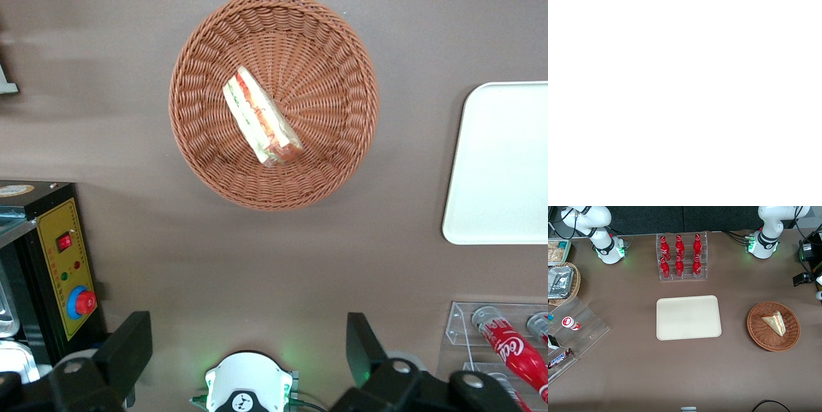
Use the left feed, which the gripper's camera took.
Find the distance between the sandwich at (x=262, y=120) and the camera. It's 42.7 cm away.
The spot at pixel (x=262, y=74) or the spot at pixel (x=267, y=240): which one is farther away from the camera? The spot at pixel (x=267, y=240) sits farther back.
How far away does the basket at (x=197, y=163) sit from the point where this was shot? I'd estimate 50.3 cm.
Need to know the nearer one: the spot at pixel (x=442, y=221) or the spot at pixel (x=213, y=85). Closer: the spot at pixel (x=213, y=85)
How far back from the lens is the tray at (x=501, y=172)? Depth: 53.9 cm.
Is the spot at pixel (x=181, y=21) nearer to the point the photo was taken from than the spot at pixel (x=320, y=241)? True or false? true
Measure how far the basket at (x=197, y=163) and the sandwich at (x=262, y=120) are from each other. About 13.4 cm, straight-line.
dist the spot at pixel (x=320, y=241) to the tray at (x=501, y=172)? They're about 31.7 cm apart.
